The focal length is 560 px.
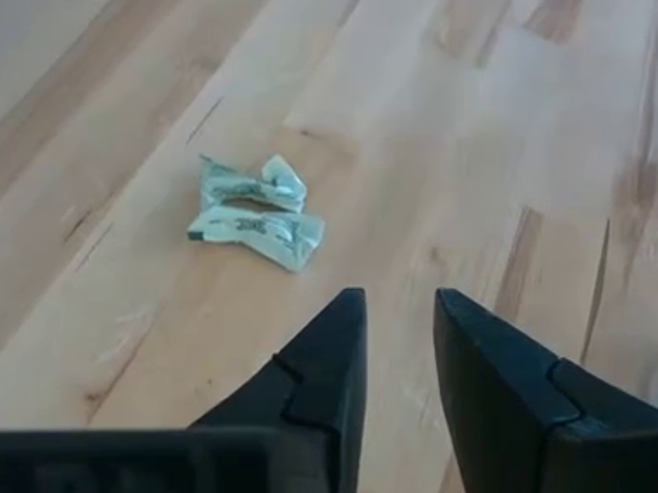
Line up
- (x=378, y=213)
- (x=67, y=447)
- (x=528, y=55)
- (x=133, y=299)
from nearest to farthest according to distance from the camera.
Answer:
(x=67, y=447), (x=133, y=299), (x=378, y=213), (x=528, y=55)

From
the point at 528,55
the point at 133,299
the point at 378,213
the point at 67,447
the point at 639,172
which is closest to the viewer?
the point at 67,447

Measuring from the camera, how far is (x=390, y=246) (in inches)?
10.31

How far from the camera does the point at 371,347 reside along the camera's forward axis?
0.785 ft

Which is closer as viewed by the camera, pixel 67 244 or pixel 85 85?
pixel 67 244

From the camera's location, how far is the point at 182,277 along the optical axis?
0.245m

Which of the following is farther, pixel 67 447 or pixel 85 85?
pixel 85 85

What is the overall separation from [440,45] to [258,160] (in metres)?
0.137

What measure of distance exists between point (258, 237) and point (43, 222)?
94 millimetres

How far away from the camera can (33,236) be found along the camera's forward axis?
246 mm

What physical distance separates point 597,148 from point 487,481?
0.889 ft

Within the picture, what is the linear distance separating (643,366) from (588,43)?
20.7cm

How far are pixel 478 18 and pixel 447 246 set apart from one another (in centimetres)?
16.6

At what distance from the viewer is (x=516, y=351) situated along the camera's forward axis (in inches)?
3.12

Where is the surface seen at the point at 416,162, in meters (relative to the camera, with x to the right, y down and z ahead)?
(0.045, -0.043, 0.285)

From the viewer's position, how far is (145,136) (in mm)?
275

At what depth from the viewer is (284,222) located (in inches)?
9.87

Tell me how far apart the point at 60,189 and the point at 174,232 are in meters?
0.056

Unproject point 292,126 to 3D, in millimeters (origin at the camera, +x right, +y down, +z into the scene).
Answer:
(-18, -62, 287)

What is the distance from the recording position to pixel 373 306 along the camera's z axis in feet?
0.812

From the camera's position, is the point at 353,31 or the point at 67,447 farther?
the point at 353,31

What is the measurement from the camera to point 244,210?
0.248m

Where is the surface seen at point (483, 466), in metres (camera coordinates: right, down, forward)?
(0.023, 0.032, 0.082)
